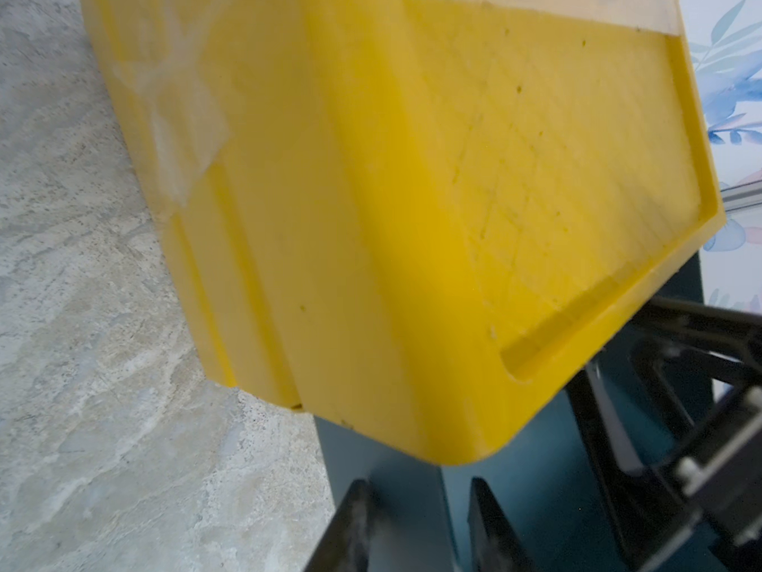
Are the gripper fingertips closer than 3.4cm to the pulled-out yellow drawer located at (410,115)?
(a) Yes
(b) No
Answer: b
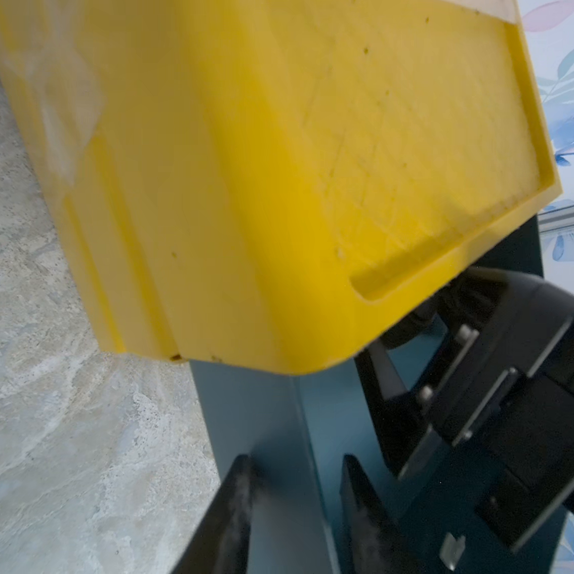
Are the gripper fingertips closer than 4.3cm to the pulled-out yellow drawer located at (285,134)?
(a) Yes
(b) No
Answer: b
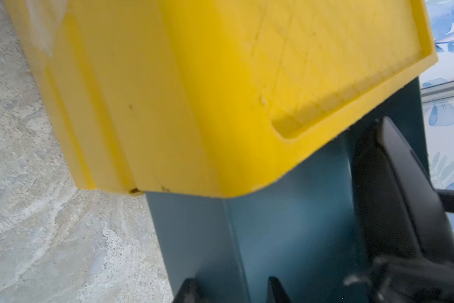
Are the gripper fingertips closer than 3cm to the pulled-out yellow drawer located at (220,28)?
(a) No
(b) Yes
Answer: a
